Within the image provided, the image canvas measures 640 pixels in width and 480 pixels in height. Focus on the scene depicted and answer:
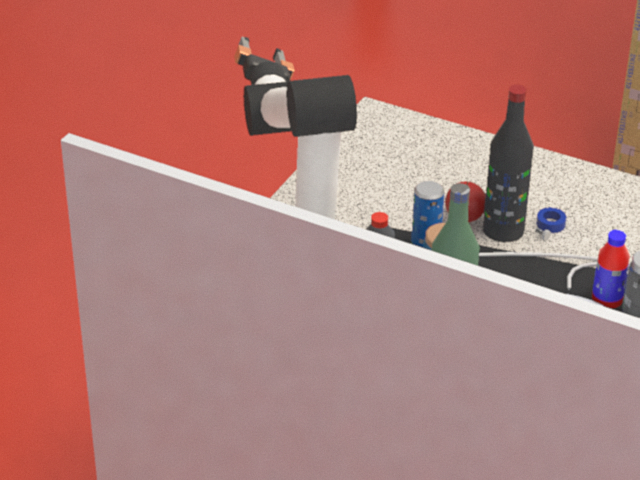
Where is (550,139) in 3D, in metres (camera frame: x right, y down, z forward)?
(0.624, -0.272, 4.381)

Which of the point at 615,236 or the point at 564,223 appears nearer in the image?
the point at 615,236

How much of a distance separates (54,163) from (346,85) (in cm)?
200.2

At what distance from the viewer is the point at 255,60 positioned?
2.847m

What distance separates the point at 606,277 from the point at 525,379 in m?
0.640

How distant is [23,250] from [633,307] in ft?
5.865

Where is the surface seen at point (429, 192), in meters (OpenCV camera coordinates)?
(0.189, -0.082, 2.793)

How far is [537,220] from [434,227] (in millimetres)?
304

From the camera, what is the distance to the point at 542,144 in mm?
4362

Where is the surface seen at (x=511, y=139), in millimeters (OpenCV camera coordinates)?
(329, -173, 2781)

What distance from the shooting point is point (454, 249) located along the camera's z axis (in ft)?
8.385

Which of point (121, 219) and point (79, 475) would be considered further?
point (79, 475)

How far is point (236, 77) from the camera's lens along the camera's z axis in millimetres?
4612

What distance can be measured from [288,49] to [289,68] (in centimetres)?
184.9

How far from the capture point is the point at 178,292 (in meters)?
2.365

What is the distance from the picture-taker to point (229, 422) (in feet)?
8.124

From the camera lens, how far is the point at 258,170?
13.957 feet

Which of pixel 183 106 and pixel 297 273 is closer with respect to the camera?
pixel 297 273

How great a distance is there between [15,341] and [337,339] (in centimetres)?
162.6

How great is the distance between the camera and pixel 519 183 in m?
2.826

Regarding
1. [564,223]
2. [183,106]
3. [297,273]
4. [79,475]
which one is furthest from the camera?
[183,106]

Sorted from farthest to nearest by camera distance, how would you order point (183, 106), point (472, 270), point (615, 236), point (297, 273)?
point (183, 106), point (615, 236), point (297, 273), point (472, 270)

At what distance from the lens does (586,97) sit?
454.7cm
